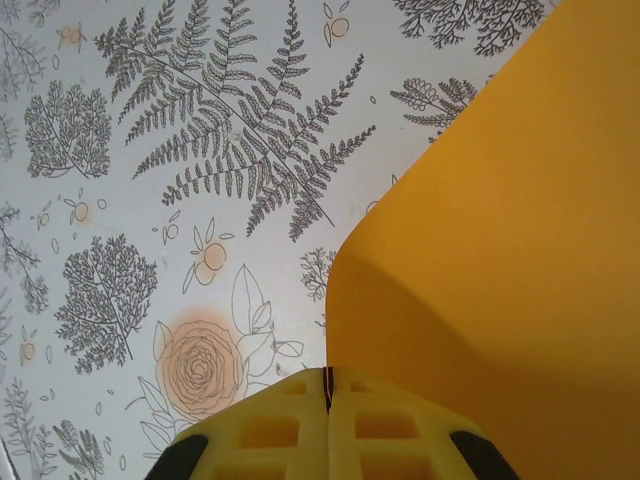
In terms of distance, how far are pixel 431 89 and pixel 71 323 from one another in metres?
0.18

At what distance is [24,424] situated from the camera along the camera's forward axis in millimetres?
181

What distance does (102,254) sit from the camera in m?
0.18

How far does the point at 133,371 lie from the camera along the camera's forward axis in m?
0.16

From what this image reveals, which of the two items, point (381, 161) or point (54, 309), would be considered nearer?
point (381, 161)

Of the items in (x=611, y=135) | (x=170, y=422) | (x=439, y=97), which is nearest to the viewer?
(x=611, y=135)

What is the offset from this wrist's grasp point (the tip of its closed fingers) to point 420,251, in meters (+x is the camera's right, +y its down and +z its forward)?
(0.029, -0.032, 0.030)

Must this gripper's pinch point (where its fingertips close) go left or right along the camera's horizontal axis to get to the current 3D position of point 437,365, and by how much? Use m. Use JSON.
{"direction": "right", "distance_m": 0.033}

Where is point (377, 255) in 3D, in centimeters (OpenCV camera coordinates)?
(1.8, 0.5, 12.9)

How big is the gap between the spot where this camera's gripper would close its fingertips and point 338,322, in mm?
38

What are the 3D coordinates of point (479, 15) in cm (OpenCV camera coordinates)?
(5.2, -7.4, 12.8)

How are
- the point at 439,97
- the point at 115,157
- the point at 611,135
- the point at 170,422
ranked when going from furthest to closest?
the point at 115,157 → the point at 170,422 → the point at 439,97 → the point at 611,135

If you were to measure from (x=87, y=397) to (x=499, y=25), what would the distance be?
0.22 m

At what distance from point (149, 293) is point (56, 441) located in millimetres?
82

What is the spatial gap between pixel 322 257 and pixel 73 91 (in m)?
0.16

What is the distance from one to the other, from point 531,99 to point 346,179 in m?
0.06

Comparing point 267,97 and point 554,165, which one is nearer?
point 554,165

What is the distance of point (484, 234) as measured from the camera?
116 millimetres

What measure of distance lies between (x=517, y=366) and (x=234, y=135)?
0.13 metres

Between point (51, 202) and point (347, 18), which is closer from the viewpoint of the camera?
point (347, 18)

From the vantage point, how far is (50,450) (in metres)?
0.17

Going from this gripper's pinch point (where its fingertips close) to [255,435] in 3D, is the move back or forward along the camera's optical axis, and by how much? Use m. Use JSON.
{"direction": "back", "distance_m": 0.023}

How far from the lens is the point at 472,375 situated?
112 millimetres

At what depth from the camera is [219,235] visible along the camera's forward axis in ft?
0.51

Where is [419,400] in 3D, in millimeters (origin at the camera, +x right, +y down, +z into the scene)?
(18, 30, 74)

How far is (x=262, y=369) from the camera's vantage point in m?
0.14

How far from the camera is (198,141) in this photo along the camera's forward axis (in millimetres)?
165
